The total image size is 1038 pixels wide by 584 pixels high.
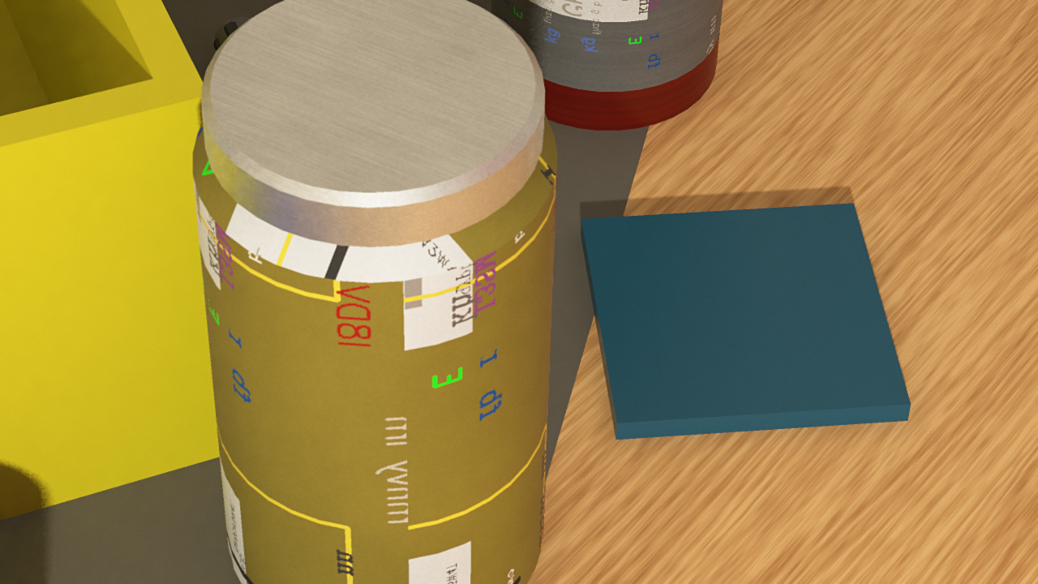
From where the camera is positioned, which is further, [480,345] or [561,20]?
[561,20]

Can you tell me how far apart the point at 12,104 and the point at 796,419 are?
251 millimetres

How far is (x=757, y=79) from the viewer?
2.558 feet

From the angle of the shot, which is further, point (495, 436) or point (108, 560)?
point (108, 560)

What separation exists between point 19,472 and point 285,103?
0.504ft

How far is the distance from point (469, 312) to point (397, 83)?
50 mm

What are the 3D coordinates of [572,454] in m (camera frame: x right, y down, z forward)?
(0.014, 0.042, 0.672)

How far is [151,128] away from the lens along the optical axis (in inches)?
23.07

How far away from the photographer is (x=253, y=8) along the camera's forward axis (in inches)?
31.46

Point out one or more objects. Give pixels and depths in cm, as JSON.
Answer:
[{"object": "jar", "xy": [379, 292], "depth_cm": 53.3}]

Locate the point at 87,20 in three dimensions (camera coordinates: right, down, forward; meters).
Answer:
(-0.109, -0.068, 0.656)

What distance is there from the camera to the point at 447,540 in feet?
1.949

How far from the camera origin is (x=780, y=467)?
0.670 meters

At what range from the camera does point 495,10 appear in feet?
2.496

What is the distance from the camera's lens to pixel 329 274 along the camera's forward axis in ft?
1.744

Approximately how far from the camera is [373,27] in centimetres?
55.8

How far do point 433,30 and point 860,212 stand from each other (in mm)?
218

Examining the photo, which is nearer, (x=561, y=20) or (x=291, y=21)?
(x=291, y=21)
